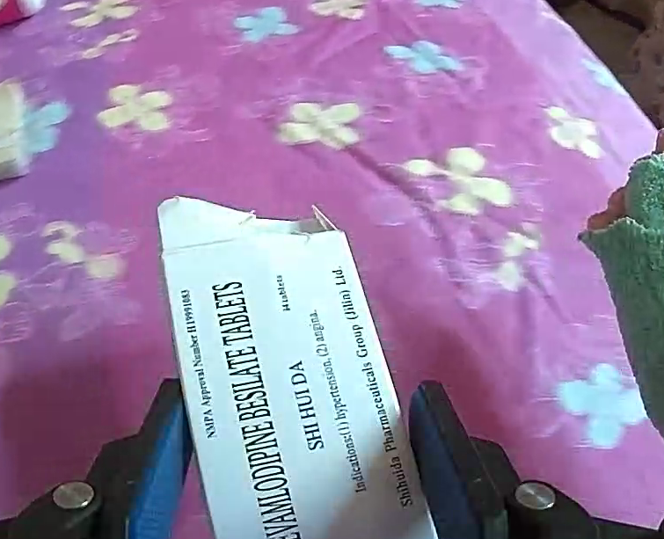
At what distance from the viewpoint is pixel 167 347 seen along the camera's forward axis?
176mm

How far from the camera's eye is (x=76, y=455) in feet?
0.491

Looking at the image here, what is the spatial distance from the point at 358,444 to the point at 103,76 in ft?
0.765

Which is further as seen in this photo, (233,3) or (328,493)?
(233,3)

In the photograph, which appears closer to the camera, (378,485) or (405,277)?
(378,485)

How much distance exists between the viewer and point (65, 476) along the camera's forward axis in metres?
0.145

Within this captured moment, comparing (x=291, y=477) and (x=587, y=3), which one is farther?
(x=587, y=3)

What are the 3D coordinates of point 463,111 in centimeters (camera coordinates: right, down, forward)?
(7.0, -8.3, 27.2)

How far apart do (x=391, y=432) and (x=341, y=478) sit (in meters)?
0.014

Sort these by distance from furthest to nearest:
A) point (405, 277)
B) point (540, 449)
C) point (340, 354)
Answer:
point (405, 277) > point (540, 449) > point (340, 354)

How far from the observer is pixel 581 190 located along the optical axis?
0.254m

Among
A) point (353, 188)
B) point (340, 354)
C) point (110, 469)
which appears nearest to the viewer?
point (110, 469)

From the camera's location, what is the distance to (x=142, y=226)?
0.663 feet

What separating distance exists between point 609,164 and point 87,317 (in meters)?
0.271

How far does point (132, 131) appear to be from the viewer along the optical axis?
0.230 meters

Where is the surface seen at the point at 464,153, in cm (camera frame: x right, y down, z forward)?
(6.5, -5.6, 25.3)

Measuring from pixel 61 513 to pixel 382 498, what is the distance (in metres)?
0.061

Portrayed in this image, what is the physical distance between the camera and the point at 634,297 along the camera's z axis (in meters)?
0.139

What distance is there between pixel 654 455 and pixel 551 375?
2.27 inches

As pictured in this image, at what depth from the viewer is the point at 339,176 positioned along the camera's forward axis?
0.232 meters

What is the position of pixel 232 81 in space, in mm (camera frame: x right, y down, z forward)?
(-50, -95, 259)

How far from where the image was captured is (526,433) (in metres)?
0.178
